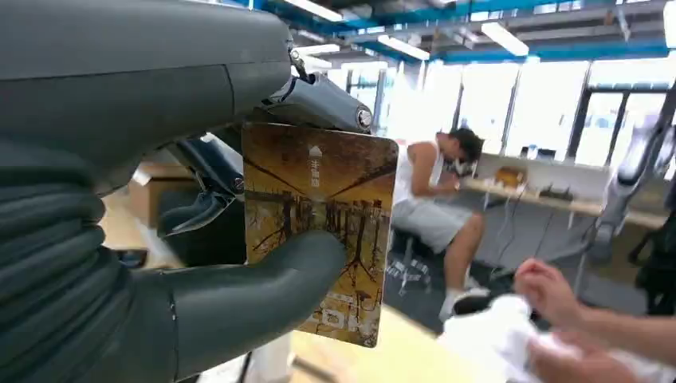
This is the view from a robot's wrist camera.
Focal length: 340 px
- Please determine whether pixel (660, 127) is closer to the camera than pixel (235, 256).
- no
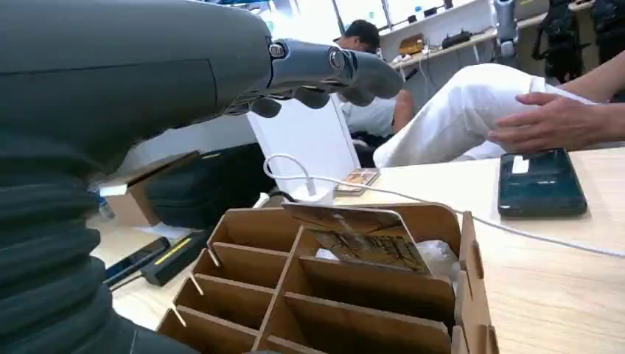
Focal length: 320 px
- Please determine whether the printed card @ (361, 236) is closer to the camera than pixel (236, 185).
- yes
